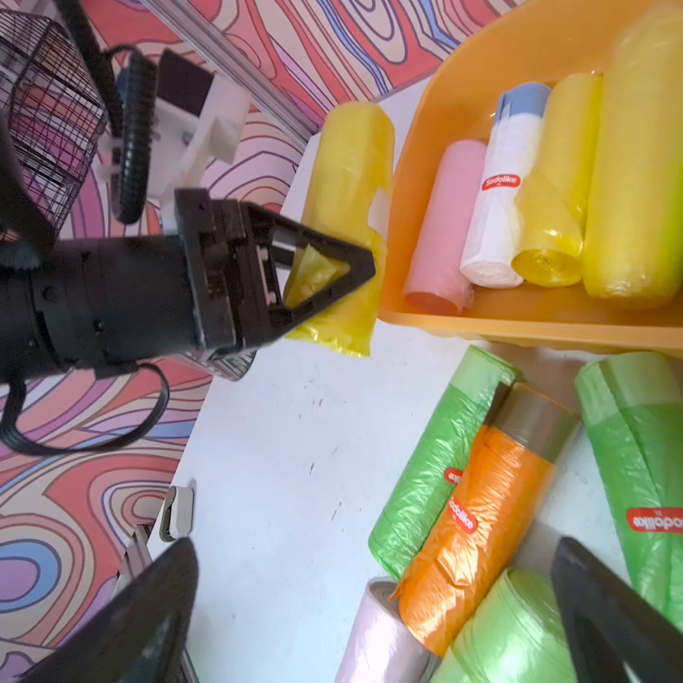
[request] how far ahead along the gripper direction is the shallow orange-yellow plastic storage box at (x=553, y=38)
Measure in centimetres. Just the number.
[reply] 30.2
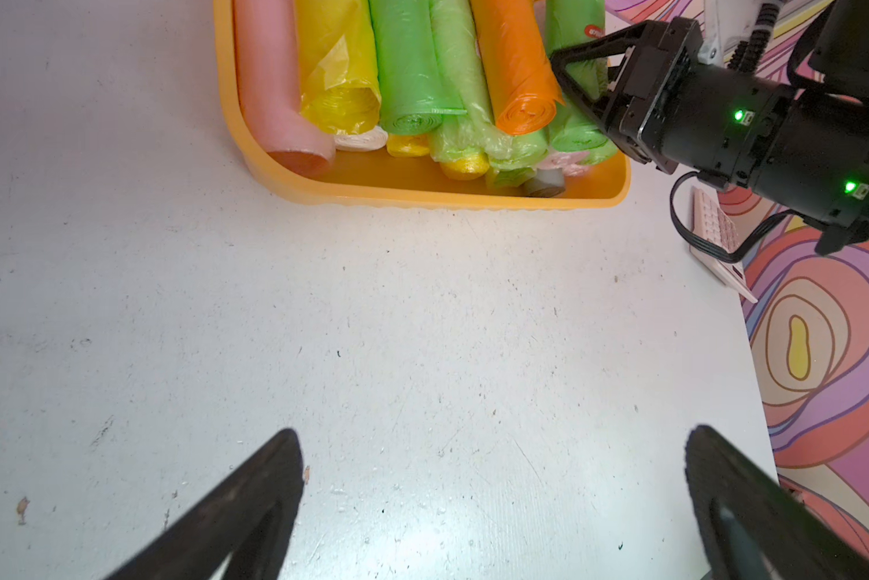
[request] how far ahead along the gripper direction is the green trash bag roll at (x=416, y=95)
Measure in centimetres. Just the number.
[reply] 18.9
